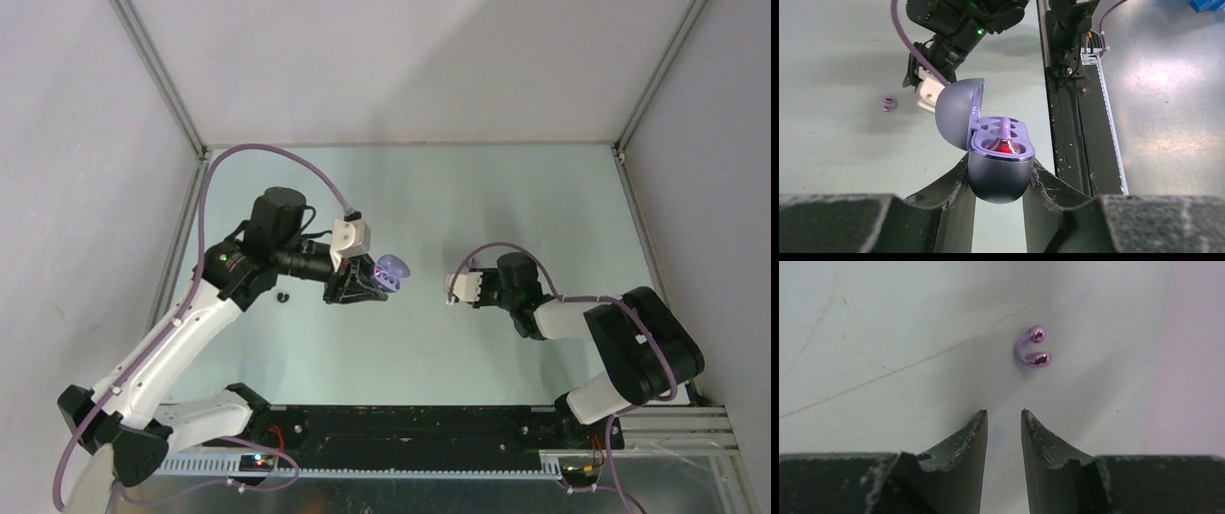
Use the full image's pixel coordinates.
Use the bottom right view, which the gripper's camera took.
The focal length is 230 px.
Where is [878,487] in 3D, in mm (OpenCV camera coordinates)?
(-17, 14, 31)

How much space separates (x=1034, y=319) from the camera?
0.165 metres

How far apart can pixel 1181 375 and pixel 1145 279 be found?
0.242 metres

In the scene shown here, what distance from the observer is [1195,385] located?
0.428m

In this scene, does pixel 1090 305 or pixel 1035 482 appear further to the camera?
pixel 1090 305

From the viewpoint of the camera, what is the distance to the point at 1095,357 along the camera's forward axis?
25.0cm

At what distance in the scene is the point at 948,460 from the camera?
7.1 centimetres

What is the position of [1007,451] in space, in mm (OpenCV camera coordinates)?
(2, 50, 180)

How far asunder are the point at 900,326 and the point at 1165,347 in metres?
0.500

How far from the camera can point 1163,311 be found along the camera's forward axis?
38.8cm

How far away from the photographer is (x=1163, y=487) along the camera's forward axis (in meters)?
0.031

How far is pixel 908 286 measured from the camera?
0.101m

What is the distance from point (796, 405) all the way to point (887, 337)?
0.138 ft

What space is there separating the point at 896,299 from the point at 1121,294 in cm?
25.1

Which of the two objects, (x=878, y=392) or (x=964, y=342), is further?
(x=964, y=342)

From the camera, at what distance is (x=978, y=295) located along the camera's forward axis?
0.127m

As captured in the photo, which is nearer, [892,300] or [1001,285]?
[892,300]
